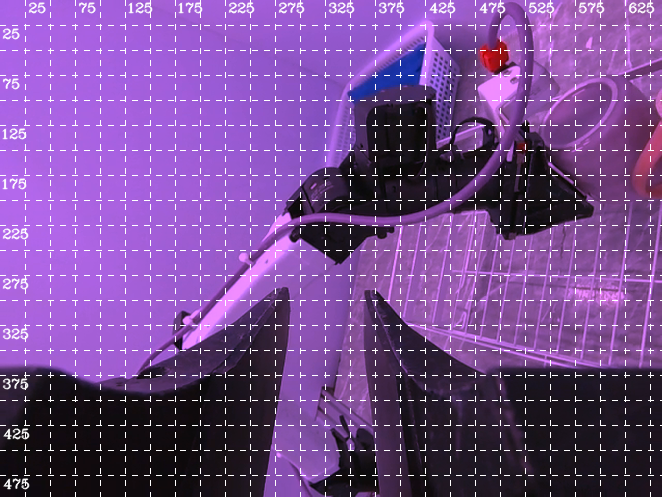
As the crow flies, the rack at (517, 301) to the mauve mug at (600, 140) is 26.1cm.
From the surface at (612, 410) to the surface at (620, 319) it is 47.5cm.
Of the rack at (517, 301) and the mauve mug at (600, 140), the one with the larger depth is the rack.
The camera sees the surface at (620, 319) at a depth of 41.7cm.
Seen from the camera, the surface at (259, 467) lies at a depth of 10.1cm.
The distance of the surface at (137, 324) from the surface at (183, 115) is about 43.2cm.
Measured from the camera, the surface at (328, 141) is 97.2cm away.
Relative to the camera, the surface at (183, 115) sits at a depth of 83.4cm.
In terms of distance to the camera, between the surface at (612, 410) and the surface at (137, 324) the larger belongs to the surface at (137, 324).
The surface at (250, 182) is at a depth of 89.3cm.
